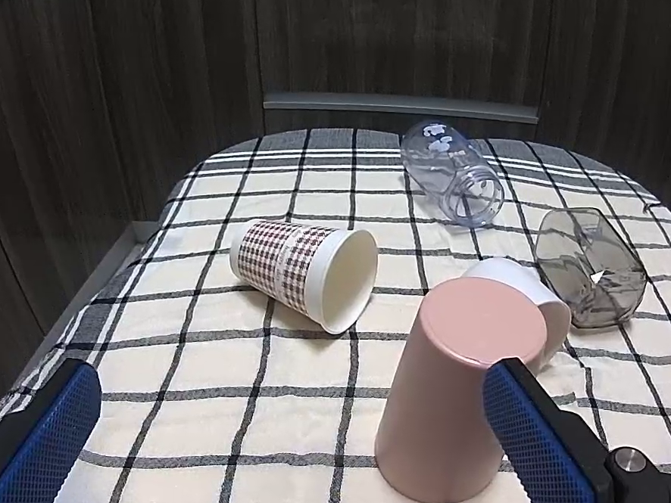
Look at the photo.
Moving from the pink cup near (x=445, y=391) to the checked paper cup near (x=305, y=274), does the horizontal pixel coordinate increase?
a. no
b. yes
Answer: a. no
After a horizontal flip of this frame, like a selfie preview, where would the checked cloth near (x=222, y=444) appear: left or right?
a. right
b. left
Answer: a. right
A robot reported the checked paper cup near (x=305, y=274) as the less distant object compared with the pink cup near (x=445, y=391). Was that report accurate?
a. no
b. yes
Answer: a. no
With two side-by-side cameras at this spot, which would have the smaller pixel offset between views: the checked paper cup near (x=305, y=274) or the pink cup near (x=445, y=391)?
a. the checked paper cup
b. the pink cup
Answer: a. the checked paper cup
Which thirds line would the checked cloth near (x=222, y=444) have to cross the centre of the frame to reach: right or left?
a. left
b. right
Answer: b. right
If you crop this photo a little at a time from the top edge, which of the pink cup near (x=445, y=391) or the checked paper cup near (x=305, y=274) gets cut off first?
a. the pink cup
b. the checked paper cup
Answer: b. the checked paper cup
